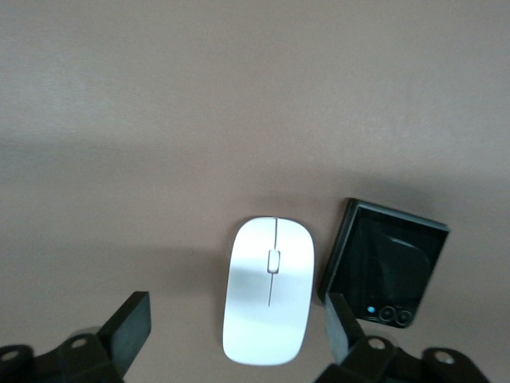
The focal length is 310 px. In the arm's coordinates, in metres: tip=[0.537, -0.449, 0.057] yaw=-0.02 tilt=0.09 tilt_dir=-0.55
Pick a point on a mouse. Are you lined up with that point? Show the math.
Mouse: at (270, 290)
Going straight down, the gripper lands at: (237, 282)
Gap right in the picture ~ 0.022 m
Gap up in the picture ~ -0.006 m
Picture right, in the arm's axes = (cos(yaw), sin(yaw)) = (cos(-0.02), sin(-0.02)) = (1.000, -0.020)
Picture up, in the arm's axes = (-sin(yaw), cos(yaw)) = (0.020, 1.000)
Move = gap right * picture right + gap up * picture up = 0.022 * (1.000, -0.020) + (-0.006) * (0.020, 1.000) = (0.022, -0.006) m
Goal = tip + move = (0.537, -0.449) + (0.022, -0.006) = (0.559, -0.455) m
Distance to move = sqrt(0.022**2 + (-0.006)**2) = 0.023 m
Lined up (within 0.02 m)? 0.023 >= 0.02, so no
